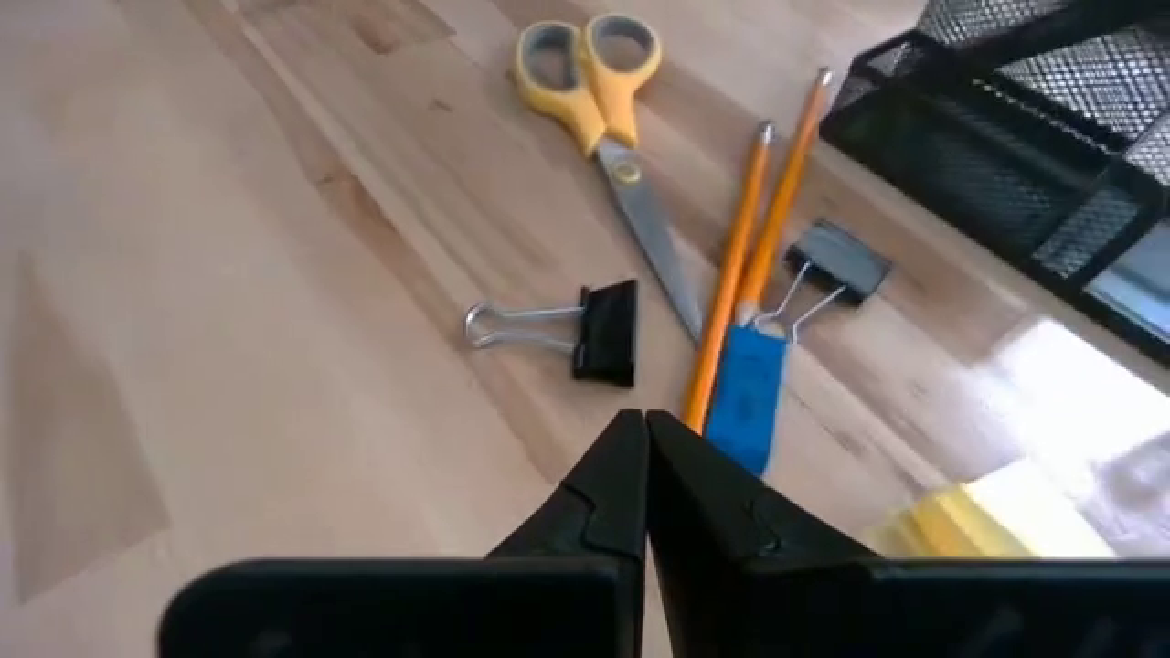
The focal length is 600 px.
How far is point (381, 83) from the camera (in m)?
0.269
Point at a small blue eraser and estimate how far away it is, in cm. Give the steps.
Pixel: (750, 375)
Edge pixels: (714, 393), (776, 407)
Span in pixels = √((776 - 714)² + (407 - 393)²) = 64 px
Physical span ≈ 1.9 cm
Depth = focal length · physical span / span in pixels = 600 · 1.9 / 64 = 17.8 cm
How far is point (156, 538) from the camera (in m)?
0.146
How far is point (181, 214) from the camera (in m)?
0.210
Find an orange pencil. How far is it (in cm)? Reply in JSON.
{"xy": [761, 148], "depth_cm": 25.9}
